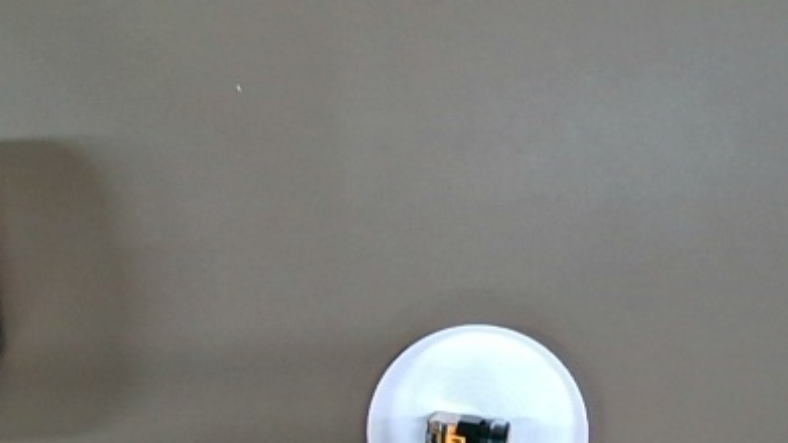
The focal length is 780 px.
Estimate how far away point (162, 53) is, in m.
0.645
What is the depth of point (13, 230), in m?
0.662
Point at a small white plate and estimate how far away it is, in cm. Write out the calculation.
Position in the image: (490, 371)
Edge pixels: (367, 432), (587, 432)
Apparent size = 587 − 367 = 220 px
Real size ≈ 18.4 cm
Depth = focal length × real size ÷ apparent size = 780 × 18.4 ÷ 220 = 65.2 cm
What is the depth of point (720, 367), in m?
0.656
